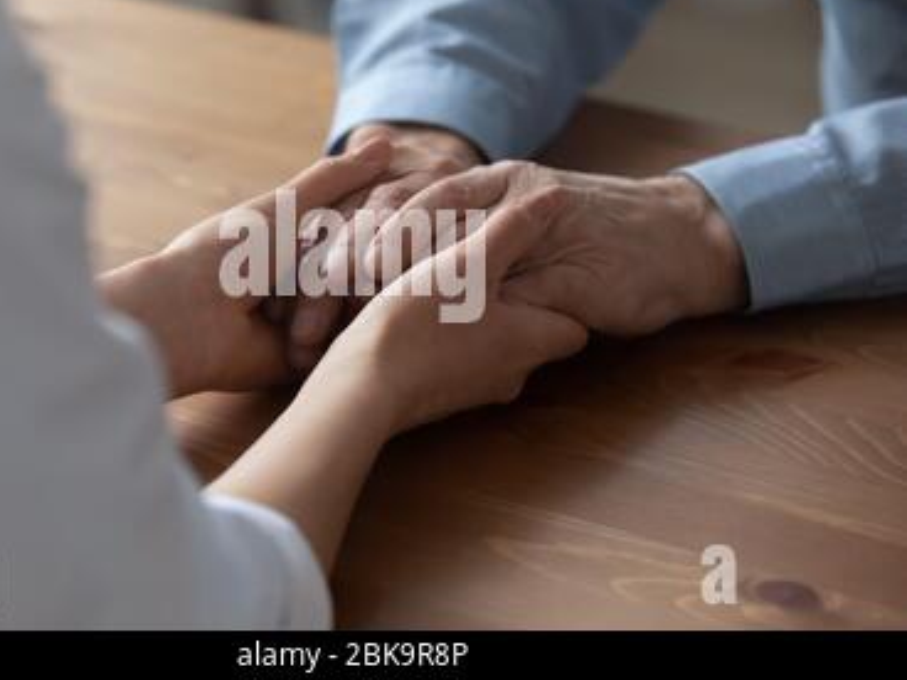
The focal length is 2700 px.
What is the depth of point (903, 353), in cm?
127.8
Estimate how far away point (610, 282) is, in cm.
128.8
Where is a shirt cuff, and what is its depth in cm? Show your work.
Location: (437, 107)
Edge pixels: (341, 94), (536, 121)
Size in pixels = sqrt((536 - 341)^2 + (121 - 94)^2) = 197 px
Physical size: about 10.5 cm
Distance from the camera = focal length * physical size / size in pixels = 2700 * 10.5 / 197 = 143.9 cm
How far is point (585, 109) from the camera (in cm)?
154.3
